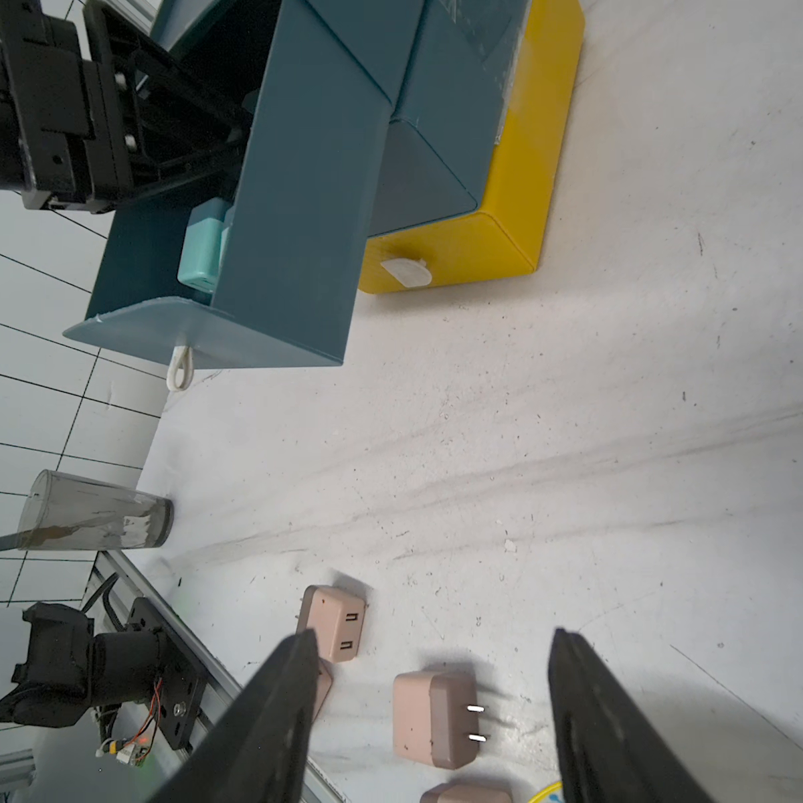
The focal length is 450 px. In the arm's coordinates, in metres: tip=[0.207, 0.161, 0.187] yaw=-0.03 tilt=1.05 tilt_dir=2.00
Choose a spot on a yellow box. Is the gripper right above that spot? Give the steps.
Yellow box: at (478, 246)
Where the gripper would land: (650, 638)
Offset right in the image ~ -0.056 m
Offset up in the image ~ 0.222 m
Image right, in the arm's axes = (cos(yaw), sin(yaw)) = (cos(-0.03), sin(-0.03)) = (1.000, -0.030)
Image up, in the arm's axes = (-sin(yaw), cos(yaw)) = (0.030, 1.000)
Move = offset right * image right + offset up * image up = -0.056 * (1.000, -0.030) + 0.222 * (0.030, 1.000) = (-0.049, 0.224) m
New position = tip + move = (0.207, 0.161) + (-0.049, 0.224) = (0.158, 0.385) m
Length of the move = sqrt((-0.049)**2 + 0.224**2) = 0.229 m
Lined up (within 0.02 m)? 0.229 >= 0.02, so no
